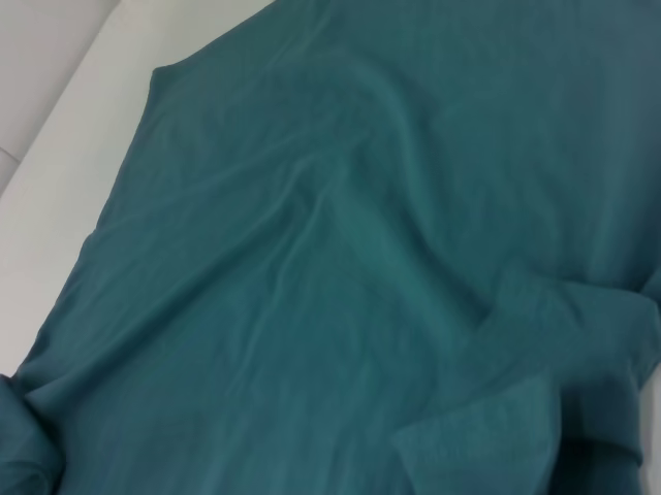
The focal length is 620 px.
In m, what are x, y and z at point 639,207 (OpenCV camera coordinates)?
(0.125, -0.017, 0.261)

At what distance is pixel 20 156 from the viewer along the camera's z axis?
36.91 inches

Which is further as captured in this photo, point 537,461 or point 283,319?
point 283,319

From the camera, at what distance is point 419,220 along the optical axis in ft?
1.11

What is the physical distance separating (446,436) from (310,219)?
18.5 centimetres

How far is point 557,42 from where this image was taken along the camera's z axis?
0.35 metres

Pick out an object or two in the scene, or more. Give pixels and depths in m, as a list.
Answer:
- wrinkled cloth (342,268): 0.356 m

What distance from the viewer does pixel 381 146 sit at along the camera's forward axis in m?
0.40

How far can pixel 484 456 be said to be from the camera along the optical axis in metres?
0.24

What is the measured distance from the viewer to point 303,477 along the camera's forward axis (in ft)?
0.96

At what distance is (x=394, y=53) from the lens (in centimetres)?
45.6

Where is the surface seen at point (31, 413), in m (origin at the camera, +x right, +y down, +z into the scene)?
(-0.216, 0.116, 0.448)

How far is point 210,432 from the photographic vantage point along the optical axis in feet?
1.14

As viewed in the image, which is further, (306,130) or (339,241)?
(306,130)

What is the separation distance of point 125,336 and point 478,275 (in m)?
0.26

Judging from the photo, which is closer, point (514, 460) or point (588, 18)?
point (514, 460)

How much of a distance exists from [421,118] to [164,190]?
0.27 m

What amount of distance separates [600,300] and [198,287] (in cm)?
27.2
